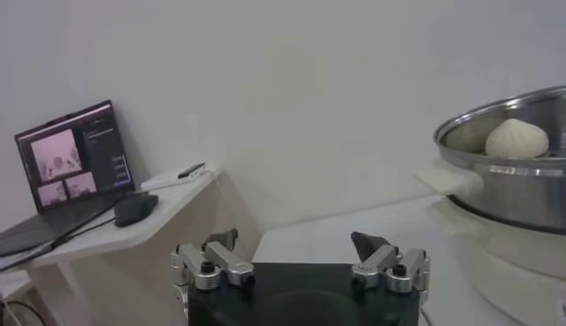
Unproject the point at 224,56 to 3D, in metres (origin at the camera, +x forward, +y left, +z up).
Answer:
(0.697, 0.145, 0.259)

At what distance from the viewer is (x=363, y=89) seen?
2.167 ft

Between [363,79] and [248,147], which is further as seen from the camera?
[248,147]

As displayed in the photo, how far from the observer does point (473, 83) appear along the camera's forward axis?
61.8 centimetres

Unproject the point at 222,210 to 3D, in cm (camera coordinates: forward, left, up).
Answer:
(80.9, 17.2, -12.8)

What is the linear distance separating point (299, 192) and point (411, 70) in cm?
38.6

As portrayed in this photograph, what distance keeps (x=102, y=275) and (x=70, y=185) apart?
331 millimetres

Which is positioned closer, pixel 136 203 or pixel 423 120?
pixel 136 203

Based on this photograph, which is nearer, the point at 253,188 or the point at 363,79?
the point at 363,79

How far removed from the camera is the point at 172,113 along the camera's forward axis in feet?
2.496

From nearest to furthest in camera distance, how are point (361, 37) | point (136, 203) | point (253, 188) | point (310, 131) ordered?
point (136, 203) < point (361, 37) < point (310, 131) < point (253, 188)

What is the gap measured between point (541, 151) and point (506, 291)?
20.3 centimetres

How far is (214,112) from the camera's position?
0.740 metres

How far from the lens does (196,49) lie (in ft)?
2.313

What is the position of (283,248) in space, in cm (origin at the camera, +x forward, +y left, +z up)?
(67.9, 0.2, -19.6)

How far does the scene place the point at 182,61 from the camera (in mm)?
720

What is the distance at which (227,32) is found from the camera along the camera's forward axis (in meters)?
0.681

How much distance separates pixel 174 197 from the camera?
0.621 m

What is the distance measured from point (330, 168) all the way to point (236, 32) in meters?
0.393

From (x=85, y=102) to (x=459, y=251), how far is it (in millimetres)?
960

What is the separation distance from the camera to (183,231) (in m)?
0.852

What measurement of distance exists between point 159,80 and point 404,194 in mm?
678

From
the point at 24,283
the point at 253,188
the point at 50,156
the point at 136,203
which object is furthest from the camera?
the point at 24,283
